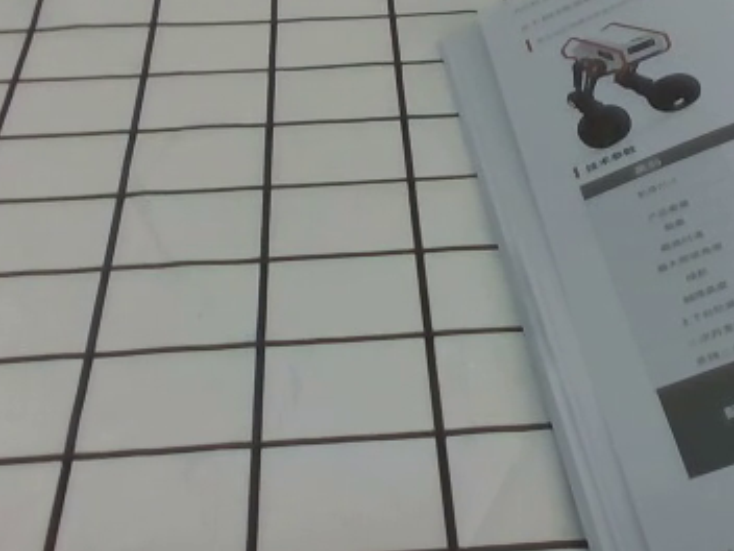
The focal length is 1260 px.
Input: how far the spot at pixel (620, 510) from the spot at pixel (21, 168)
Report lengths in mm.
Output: 259
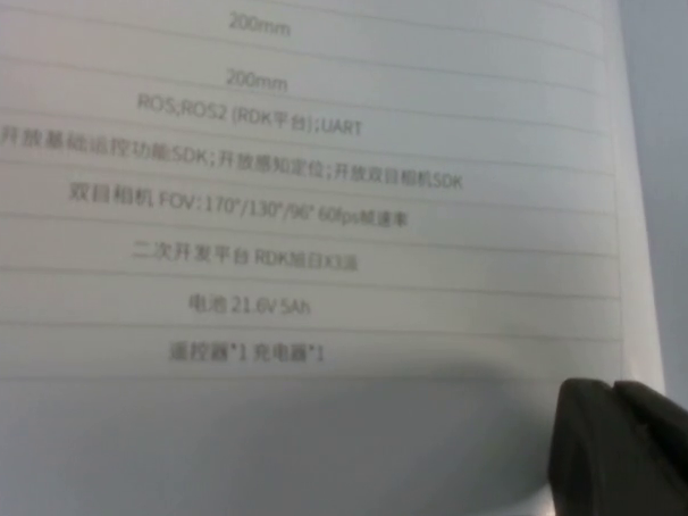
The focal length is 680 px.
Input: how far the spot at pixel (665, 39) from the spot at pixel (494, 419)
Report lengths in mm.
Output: 100
